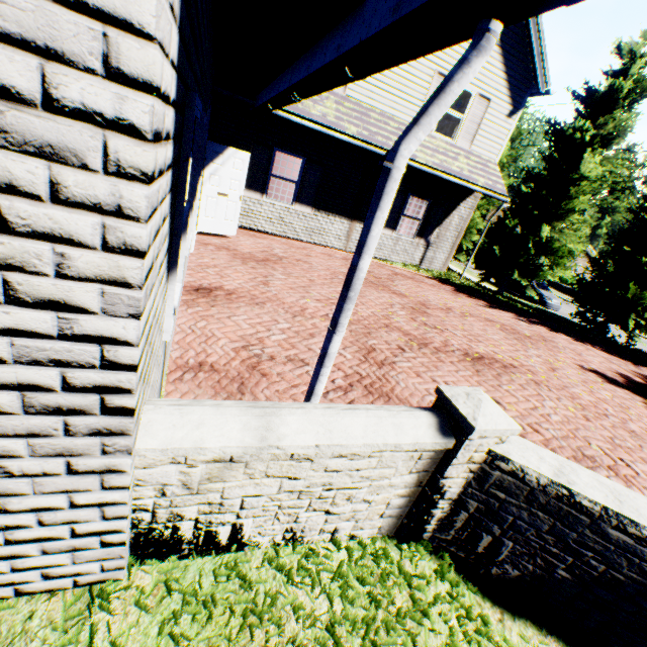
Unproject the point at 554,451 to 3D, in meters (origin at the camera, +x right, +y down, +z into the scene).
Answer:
(2.81, 1.56, 3.94)

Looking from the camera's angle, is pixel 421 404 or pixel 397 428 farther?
pixel 421 404

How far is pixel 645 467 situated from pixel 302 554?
15.7ft

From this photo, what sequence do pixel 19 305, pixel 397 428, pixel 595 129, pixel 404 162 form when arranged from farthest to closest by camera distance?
pixel 595 129
pixel 397 428
pixel 404 162
pixel 19 305

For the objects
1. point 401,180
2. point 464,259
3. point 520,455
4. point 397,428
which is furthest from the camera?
point 464,259

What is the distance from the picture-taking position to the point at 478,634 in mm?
2453

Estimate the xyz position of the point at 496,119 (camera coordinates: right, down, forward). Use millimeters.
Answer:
(6075, -7138, 11336)

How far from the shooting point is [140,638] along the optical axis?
179cm

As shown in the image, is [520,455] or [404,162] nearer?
[404,162]

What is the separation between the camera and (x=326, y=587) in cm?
231

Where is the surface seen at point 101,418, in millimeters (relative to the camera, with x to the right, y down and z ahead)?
(-910, 387, 1326)

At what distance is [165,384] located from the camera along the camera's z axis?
3.50m

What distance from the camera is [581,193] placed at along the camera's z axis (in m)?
15.2

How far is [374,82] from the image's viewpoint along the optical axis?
974 cm

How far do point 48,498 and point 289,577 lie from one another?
160 cm

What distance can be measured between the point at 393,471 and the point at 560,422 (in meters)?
3.75

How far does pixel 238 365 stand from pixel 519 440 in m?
3.03

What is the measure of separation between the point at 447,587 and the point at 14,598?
116 inches

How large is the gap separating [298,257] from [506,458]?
8053 mm

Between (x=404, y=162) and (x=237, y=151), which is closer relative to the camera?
(x=404, y=162)

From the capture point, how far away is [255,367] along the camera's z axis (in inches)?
161

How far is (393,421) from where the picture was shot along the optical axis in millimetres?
2215

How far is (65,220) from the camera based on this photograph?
96 centimetres
